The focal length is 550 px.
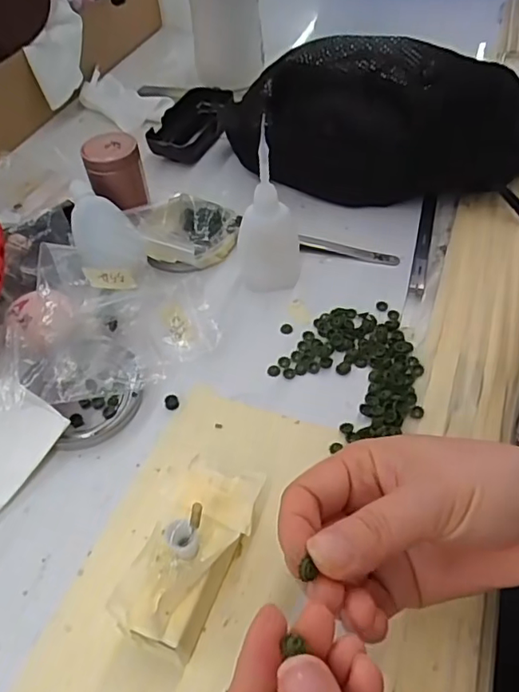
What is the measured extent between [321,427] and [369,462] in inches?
3.62

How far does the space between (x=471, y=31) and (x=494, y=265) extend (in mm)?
773

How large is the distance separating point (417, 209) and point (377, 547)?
1.082 feet

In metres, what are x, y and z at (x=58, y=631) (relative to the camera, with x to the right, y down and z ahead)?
(-0.097, 0.138, 0.268)

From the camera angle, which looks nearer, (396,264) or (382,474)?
(382,474)

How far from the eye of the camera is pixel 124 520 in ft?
0.991

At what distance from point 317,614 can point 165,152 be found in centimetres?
43.8

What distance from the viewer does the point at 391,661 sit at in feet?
0.833

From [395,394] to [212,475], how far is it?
0.126 meters

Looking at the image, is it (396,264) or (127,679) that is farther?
(396,264)

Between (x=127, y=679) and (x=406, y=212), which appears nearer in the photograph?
(x=127, y=679)

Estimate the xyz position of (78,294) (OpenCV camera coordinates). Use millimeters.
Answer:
(-117, -33, 354)

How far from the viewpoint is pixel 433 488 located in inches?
8.41

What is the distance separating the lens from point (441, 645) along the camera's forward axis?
0.256 metres

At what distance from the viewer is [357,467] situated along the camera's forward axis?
0.784 feet

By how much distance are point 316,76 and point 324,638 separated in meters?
0.412

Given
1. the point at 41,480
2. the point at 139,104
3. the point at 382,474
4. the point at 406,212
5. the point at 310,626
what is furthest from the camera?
the point at 139,104

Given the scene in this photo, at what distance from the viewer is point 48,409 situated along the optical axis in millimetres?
329

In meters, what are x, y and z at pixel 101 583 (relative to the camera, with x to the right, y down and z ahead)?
(-0.080, 0.120, 0.282)

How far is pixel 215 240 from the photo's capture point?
16.32 inches

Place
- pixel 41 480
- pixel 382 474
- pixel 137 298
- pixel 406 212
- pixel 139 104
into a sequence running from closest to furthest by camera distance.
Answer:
pixel 382 474, pixel 41 480, pixel 137 298, pixel 406 212, pixel 139 104

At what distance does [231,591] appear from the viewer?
27.7cm

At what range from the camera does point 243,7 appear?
21.43 inches
